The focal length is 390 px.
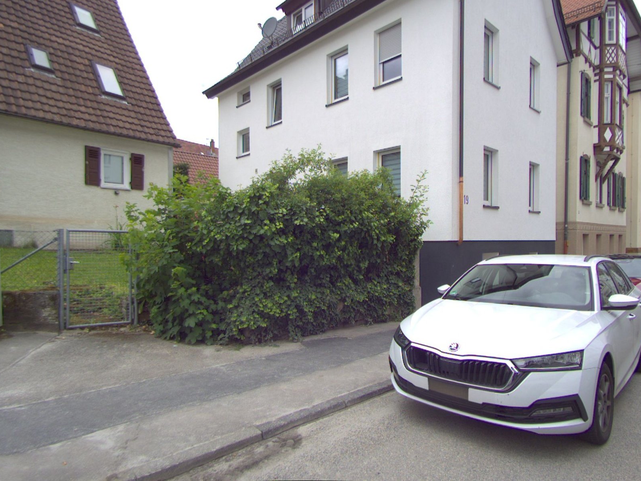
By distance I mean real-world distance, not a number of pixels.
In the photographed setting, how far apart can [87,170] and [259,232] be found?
884cm

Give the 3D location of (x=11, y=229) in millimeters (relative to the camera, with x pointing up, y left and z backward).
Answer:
(266, 8101, -10099)

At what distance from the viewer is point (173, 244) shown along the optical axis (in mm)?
6152

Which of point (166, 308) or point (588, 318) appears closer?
point (588, 318)

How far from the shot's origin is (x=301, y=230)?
6087mm

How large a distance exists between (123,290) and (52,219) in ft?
18.9

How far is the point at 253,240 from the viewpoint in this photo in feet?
18.3

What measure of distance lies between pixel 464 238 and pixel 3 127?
473 inches

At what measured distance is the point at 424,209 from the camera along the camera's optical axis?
30.4 ft

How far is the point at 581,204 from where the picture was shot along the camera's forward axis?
16.8 m

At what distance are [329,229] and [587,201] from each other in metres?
16.0

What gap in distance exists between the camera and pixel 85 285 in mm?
7354

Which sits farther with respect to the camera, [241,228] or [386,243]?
[386,243]

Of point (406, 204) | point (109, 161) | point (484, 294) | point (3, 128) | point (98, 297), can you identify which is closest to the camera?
point (484, 294)

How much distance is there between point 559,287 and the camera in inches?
185

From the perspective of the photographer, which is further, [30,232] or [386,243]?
[30,232]

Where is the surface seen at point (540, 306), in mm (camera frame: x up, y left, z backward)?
(-582, -2015, -3684)

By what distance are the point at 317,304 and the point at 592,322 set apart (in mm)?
3711

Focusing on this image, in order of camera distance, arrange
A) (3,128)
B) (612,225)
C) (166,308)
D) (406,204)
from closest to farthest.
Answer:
1. (166,308)
2. (406,204)
3. (3,128)
4. (612,225)

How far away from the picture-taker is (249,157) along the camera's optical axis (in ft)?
47.5

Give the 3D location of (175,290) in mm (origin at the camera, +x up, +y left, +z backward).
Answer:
(-666, 2005, -5366)

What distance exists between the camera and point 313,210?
684 cm

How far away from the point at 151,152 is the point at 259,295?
958 centimetres
